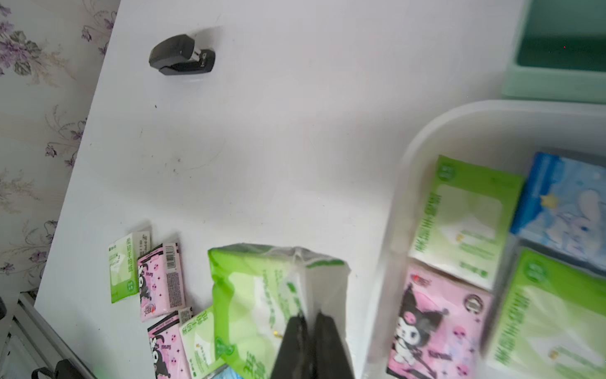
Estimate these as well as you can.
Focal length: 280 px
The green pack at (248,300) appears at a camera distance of 11.7 cm.
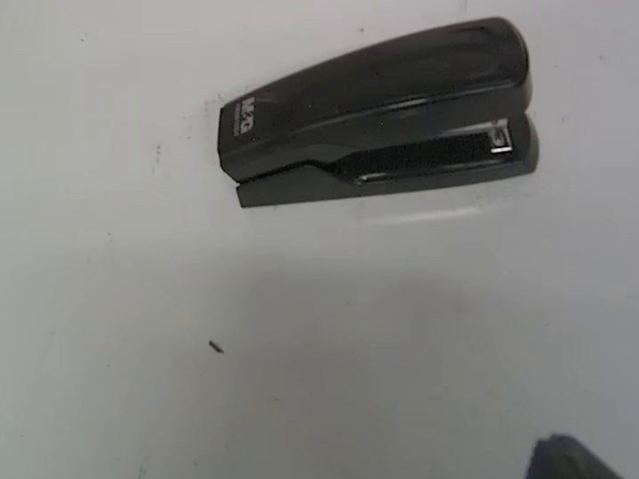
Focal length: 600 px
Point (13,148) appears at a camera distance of 26.7 cm.
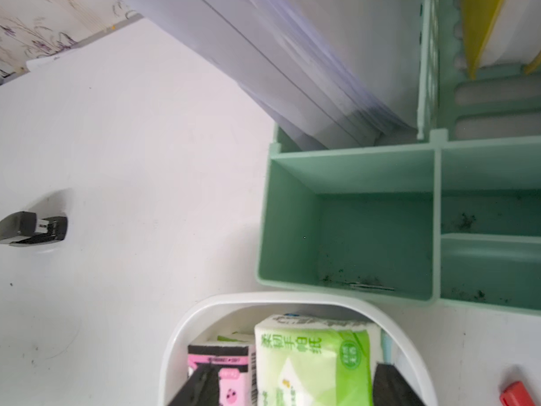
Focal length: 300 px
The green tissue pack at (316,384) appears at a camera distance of 14.9 cm.
